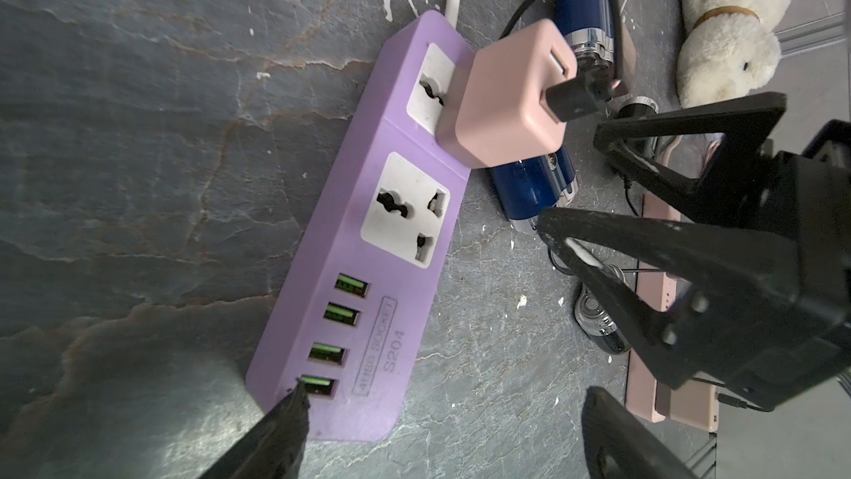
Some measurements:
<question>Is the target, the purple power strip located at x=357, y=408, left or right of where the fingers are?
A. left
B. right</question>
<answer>A.</answer>
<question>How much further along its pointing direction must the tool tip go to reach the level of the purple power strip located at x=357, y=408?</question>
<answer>0.5 inches</answer>
